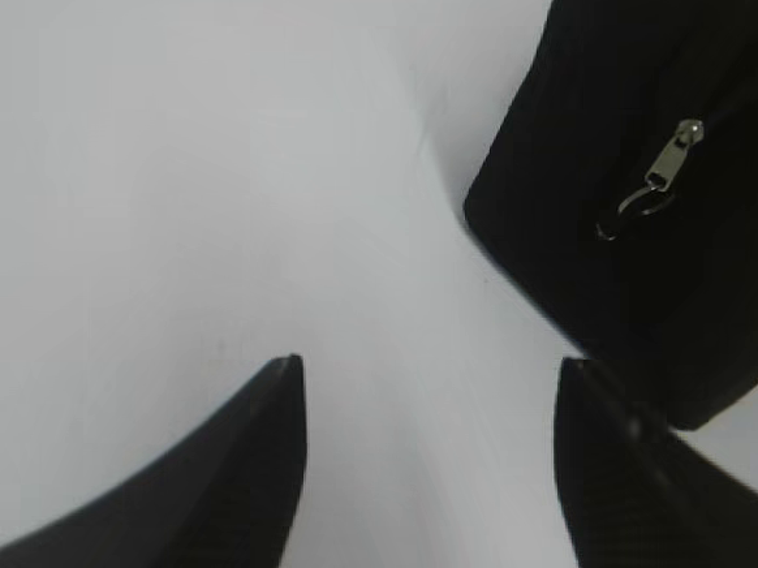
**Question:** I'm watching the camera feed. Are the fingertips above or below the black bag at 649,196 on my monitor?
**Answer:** Below

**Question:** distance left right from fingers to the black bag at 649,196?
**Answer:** Right: 8.6 centimetres

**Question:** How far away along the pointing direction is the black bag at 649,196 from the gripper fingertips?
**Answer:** 13.6 centimetres

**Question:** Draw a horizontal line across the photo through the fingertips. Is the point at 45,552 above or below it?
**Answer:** Below

